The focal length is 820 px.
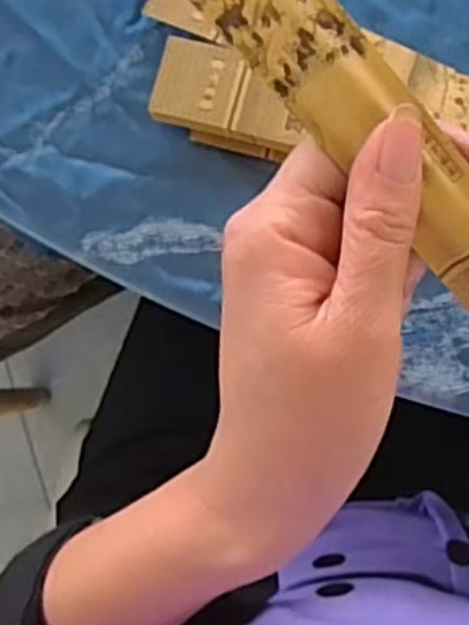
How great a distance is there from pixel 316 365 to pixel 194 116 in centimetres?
13.3

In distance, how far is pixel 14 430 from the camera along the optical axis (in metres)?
1.068

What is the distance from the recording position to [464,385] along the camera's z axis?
1.003 ft

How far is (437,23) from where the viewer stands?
316mm

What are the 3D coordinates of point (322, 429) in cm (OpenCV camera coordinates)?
(2.4, 3.0, 21.5)

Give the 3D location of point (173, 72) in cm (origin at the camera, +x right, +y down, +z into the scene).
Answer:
(-2.2, -9.0, 30.6)

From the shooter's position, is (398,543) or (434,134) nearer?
(434,134)

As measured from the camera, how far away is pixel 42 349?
108.3 cm

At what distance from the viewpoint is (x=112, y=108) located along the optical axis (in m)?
0.325

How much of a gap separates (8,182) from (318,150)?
0.496 ft

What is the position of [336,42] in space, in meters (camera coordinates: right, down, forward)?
(0.027, -0.072, 0.212)

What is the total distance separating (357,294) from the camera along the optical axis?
211 millimetres

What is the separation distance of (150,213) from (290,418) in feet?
0.442

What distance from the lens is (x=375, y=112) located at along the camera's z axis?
21.3cm

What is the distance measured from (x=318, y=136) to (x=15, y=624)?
6.90 inches

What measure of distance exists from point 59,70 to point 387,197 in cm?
17.2

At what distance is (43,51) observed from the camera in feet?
1.078

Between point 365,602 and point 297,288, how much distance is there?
0.181m

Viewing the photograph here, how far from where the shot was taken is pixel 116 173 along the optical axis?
32.4cm
